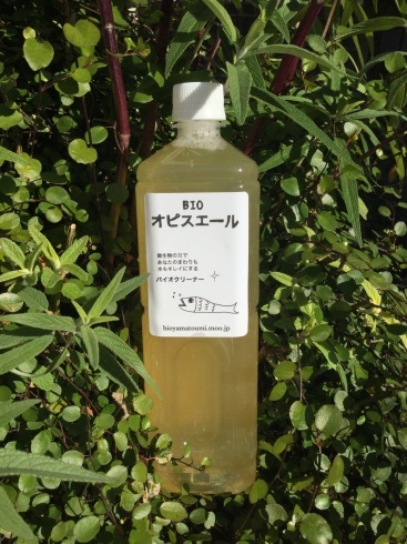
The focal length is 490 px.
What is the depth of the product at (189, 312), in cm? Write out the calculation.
Opposite edges: (197, 81), (197, 492)
Real size: about 26.8 cm
Size in pixels = 492 - 81 = 411 px
Depth = focal length * real size / size in pixels = 490 * 26.8 / 411 = 32.0 cm
